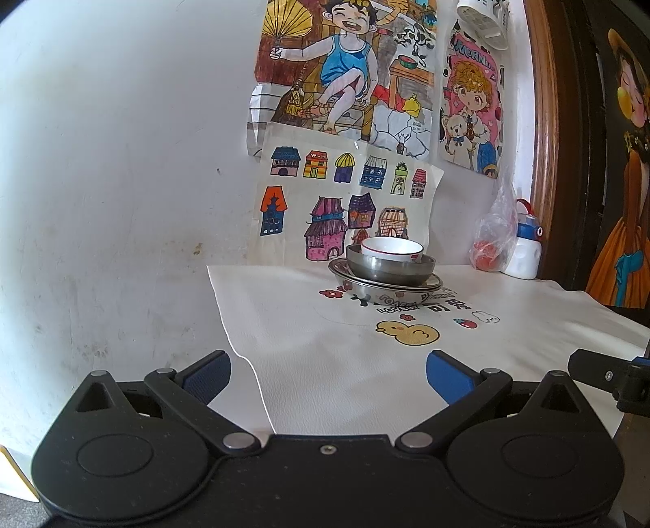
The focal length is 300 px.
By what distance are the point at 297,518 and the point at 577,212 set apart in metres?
1.070

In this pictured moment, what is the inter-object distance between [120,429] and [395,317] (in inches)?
12.82

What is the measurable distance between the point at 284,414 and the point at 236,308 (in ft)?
0.568

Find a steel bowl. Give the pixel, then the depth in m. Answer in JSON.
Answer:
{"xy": [390, 271], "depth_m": 0.374}

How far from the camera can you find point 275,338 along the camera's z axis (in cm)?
26.7

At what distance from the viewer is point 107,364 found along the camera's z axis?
40.6cm

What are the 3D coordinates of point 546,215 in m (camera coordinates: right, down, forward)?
(0.583, -0.175, 0.644)

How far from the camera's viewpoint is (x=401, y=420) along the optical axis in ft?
0.586

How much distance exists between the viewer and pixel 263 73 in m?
0.379

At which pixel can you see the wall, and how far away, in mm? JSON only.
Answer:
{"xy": [122, 183], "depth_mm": 349}

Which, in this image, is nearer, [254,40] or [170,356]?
[254,40]

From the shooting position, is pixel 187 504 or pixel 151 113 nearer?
pixel 187 504

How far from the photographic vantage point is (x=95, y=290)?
1.215 ft

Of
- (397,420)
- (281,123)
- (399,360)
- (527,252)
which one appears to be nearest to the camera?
(397,420)

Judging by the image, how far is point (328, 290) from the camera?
16.34 inches

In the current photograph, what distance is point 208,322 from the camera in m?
0.472

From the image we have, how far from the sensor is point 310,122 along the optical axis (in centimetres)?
44.6

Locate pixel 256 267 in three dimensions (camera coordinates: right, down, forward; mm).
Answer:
(-112, -21, 469)

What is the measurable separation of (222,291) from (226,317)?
0.073 meters
